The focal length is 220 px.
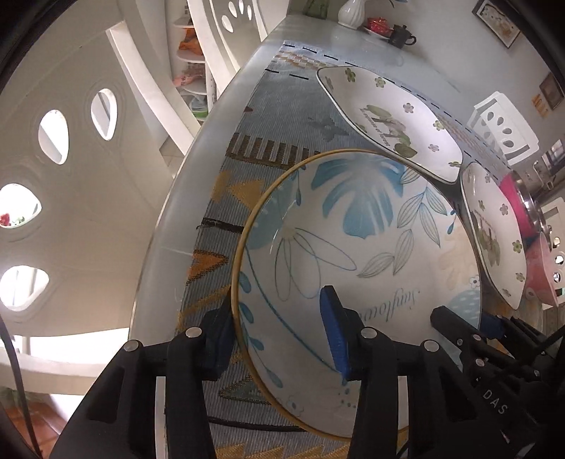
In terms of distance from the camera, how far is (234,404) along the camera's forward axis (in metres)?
0.099

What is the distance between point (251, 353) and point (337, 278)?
72 mm

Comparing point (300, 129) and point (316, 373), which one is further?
point (300, 129)

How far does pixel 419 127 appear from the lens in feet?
0.712

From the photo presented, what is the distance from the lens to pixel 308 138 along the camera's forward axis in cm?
18.0

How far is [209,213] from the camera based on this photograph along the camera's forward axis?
13.9 centimetres

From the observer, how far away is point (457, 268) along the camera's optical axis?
0.141 metres

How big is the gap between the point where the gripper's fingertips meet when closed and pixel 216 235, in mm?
53

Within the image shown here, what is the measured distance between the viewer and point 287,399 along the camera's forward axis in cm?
8.4

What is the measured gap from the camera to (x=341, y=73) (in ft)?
0.646

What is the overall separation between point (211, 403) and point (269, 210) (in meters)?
0.121

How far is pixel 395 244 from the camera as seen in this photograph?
5.87 inches

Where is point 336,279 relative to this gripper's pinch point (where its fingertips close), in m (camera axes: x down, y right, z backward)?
(-0.007, 0.036, -0.001)

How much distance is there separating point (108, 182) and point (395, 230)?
0.261 meters

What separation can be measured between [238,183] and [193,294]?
0.271ft

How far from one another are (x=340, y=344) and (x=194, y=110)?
1.066 meters

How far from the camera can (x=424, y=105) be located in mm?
211

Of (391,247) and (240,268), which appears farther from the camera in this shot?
(391,247)

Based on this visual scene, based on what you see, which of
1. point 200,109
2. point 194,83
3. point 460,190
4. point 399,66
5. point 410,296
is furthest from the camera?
point 200,109

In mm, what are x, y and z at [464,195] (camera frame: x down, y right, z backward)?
(-39, 182, -153)

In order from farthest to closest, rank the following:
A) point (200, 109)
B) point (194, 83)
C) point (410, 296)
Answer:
point (200, 109)
point (194, 83)
point (410, 296)

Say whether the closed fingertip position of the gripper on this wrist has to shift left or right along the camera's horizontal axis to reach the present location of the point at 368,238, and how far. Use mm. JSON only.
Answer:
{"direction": "right", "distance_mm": 63}

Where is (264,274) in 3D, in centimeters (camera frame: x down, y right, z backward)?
(2.1, -0.8, -11.5)

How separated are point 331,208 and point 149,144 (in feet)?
0.689

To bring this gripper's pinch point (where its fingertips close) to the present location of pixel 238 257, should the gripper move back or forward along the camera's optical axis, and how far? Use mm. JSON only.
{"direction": "back", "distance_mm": 29}

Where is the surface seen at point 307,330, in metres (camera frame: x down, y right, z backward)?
(0.055, 0.016, -0.118)

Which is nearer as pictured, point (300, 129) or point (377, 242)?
point (377, 242)
